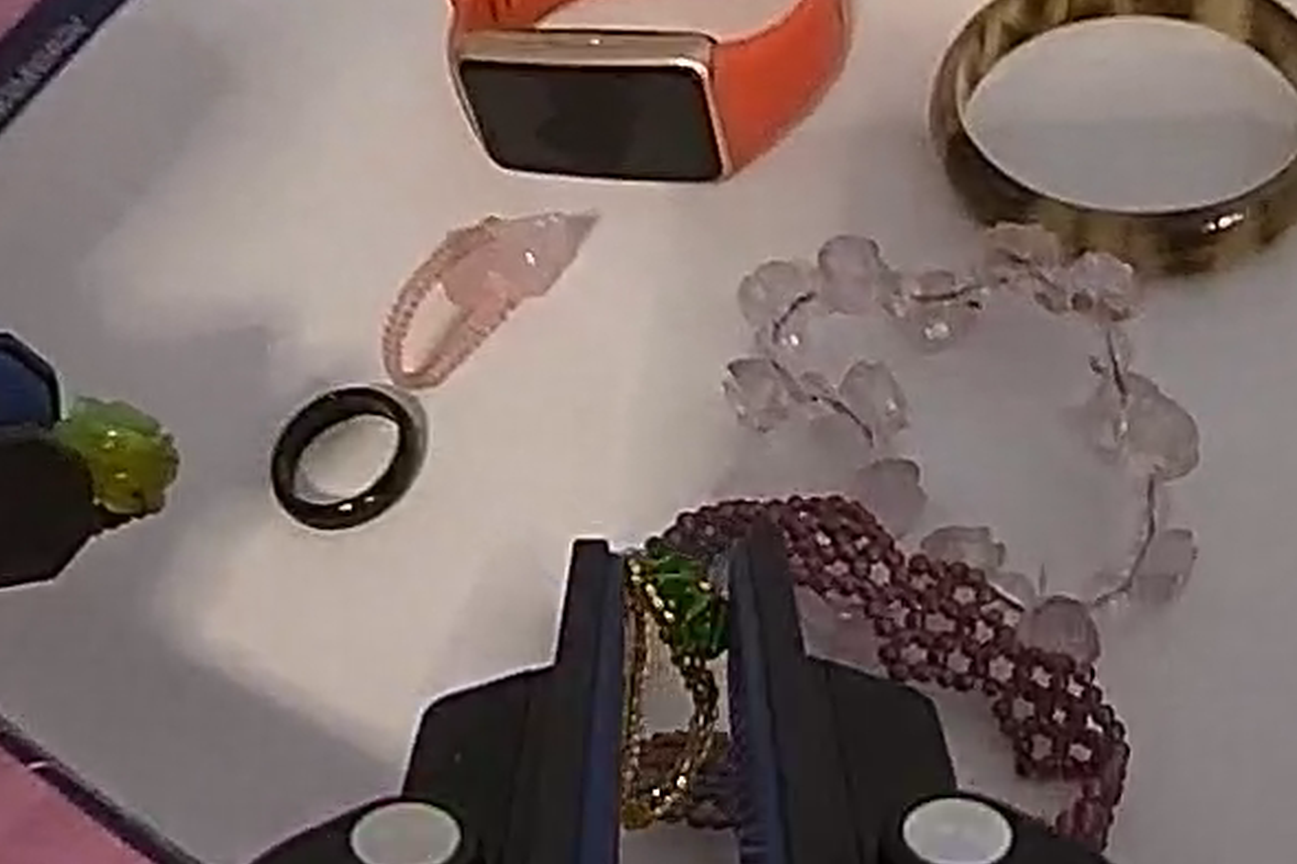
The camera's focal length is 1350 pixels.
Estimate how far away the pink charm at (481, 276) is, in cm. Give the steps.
Actual span ~ 3.5 cm
Opposite edges: (383, 365), (555, 211)
Apparent span = sqrt((555 - 383)**2 + (365 - 211)**2) = 231 px
Depth = focal length * actual span / apparent span = 1350 * 3.5 / 231 = 20.5 cm
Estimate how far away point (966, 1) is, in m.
0.218
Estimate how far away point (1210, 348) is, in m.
0.164
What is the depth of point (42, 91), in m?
0.247
